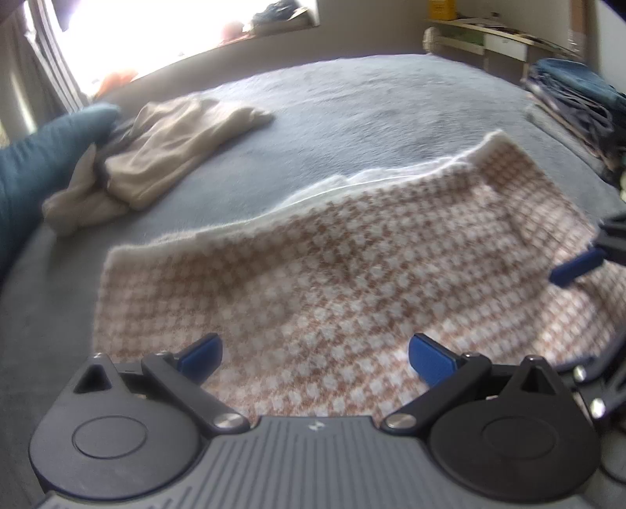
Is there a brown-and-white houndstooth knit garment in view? Yes
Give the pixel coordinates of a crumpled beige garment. (x=176, y=148)
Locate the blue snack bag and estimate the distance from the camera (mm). Not in frame
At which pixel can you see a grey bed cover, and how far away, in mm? (x=352, y=105), 542 millimetres
